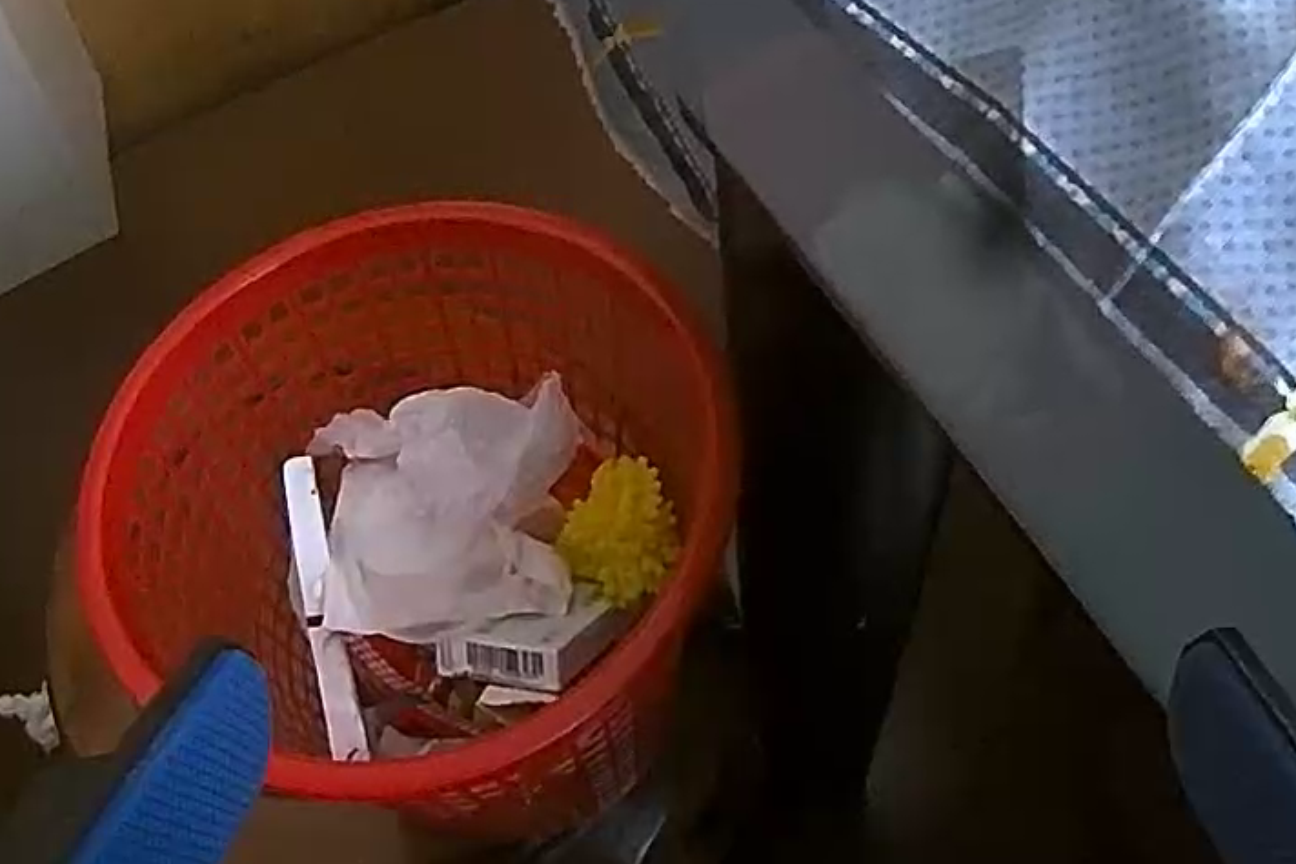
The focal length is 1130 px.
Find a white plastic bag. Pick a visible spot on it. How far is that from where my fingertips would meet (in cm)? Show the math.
Where the fingertips would meet: at (741, 639), depth ≈ 12.9 cm
White plastic bag: at (430, 550), depth ≈ 34.8 cm
Forward = object depth − fingertip depth = 34.8 − 12.9 = 21.9 cm
Right of the fingertips ≈ -9.8 cm
Down from the fingertips ≈ 3.4 cm
Total distance = √(forward² + right² + down²) = √(21.9² + (-9.8)² + 3.4²) = 24.2 cm
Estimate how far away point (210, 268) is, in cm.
116.9
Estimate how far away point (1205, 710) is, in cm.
9.8
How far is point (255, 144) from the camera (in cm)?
130.9
